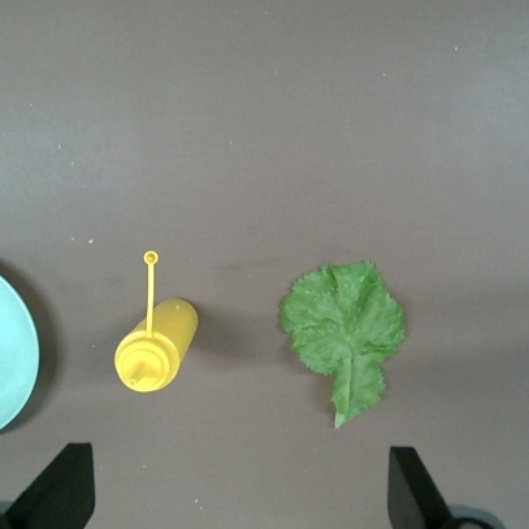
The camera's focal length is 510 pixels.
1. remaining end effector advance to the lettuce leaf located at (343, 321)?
Along the tool axis, the lettuce leaf located at (343, 321) sits beyond the tool tip by 0.333 m.
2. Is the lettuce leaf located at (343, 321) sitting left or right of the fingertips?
The lettuce leaf located at (343, 321) is positioned to the gripper's right.
